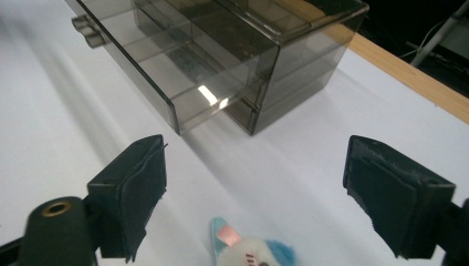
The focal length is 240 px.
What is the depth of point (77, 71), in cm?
26.9
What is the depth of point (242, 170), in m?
0.220
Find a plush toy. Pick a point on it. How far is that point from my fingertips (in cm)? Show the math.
Where the fingertips would meet: at (252, 151), depth ~ 11.2 cm
Plush toy: at (240, 252), depth ~ 15.0 cm
Forward = object depth - fingertip depth = 15.0 - 11.2 = 3.8 cm
Right of the fingertips ~ -0.5 cm
Down from the fingertips ~ 6.6 cm
Total distance = sqrt(forward**2 + right**2 + down**2) = sqrt(3.8**2 + (-0.5)**2 + 6.6**2) = 7.6 cm
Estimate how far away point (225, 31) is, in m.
0.202
